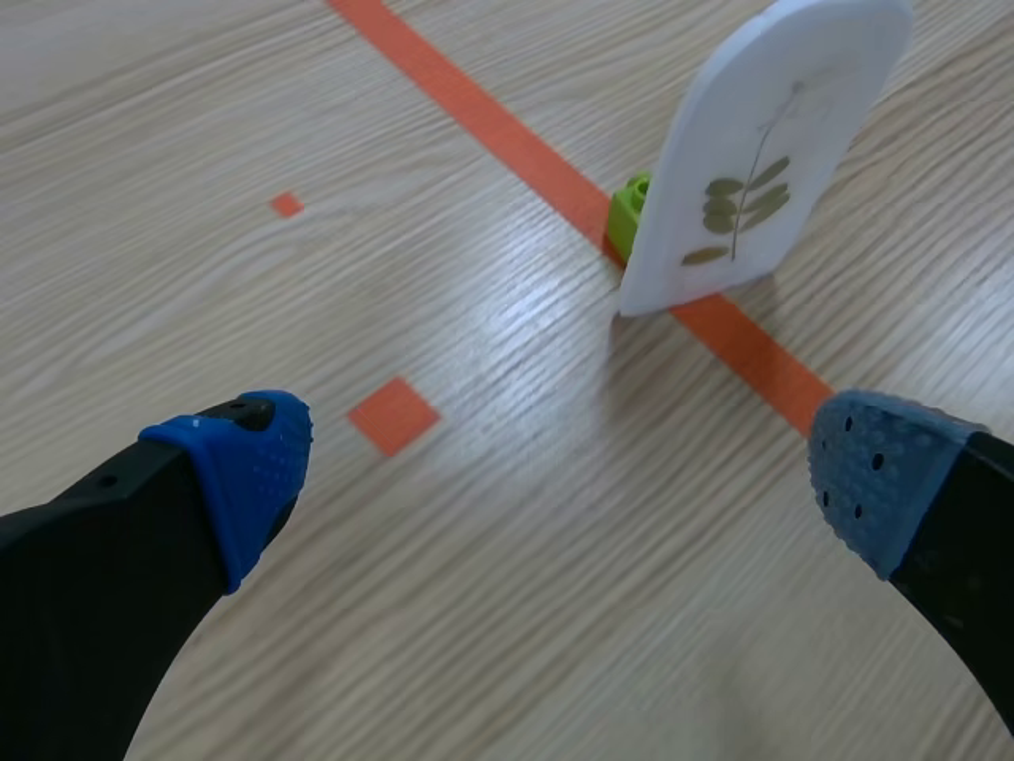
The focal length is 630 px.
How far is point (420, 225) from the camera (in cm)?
21.2
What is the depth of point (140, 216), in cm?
20.7
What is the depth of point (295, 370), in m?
0.18
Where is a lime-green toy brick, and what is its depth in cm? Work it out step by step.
Position in the image: (628, 202)
Endpoints: (614, 249), (634, 176)
Span in pixels = √((634 − 614)² + (249 − 176)²) = 76 px
Actual span ≈ 2.4 cm
Depth = focal length × actual span / span in pixels = 630 × 2.4 / 76 = 19.9 cm
